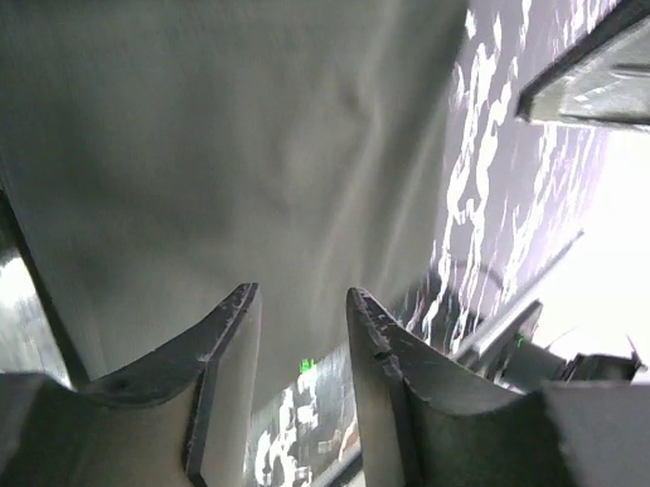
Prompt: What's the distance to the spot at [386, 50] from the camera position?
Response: Roughly 0.23 m.

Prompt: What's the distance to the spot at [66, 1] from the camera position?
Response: Roughly 0.12 m.

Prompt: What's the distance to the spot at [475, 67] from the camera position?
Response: Roughly 0.30 m.

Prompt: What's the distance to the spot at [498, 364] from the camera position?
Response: Roughly 0.56 m.

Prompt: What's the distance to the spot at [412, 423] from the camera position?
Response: Roughly 0.06 m.

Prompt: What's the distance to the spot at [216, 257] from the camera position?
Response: Roughly 0.20 m.

